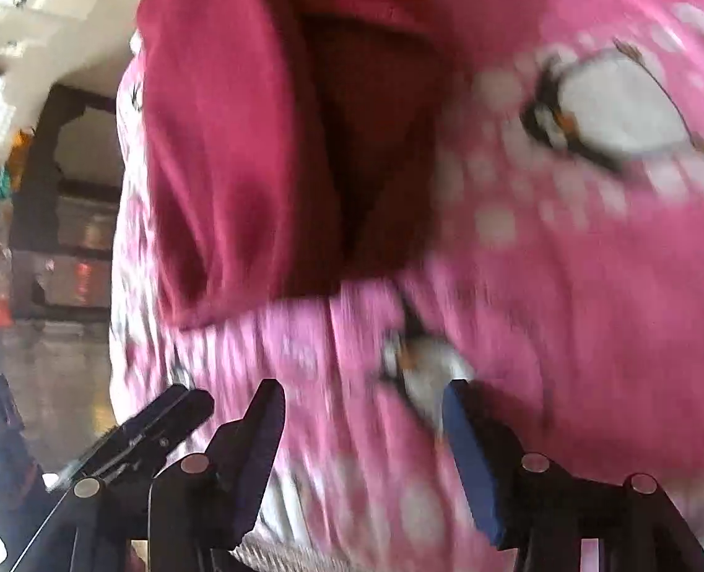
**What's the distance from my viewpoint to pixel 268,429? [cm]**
10.1 centimeters

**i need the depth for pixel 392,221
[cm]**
13.4 centimeters

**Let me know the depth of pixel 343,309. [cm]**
15.6 centimeters

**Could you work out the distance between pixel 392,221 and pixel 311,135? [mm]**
42 millimeters

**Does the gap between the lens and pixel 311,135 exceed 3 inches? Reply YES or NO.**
YES

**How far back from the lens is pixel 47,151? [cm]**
110.3 centimeters

